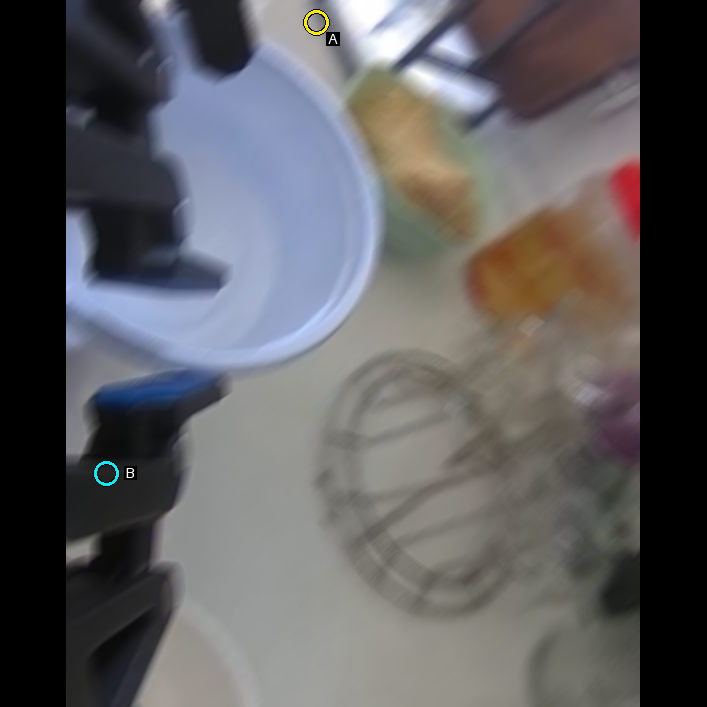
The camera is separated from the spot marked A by 536mm.
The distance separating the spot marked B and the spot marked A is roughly 563mm.
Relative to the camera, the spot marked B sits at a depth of 74mm.
